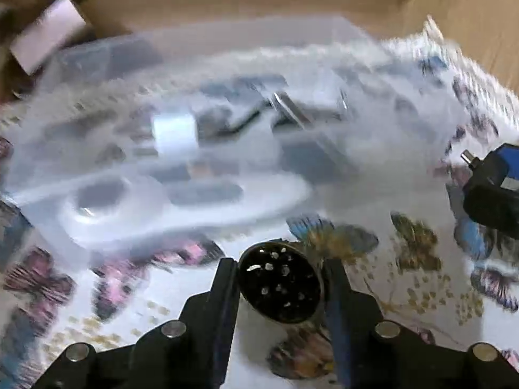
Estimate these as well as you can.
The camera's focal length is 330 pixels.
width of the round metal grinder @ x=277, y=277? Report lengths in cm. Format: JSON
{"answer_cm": 3.2}
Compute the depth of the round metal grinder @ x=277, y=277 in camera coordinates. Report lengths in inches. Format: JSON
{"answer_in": 4.2}
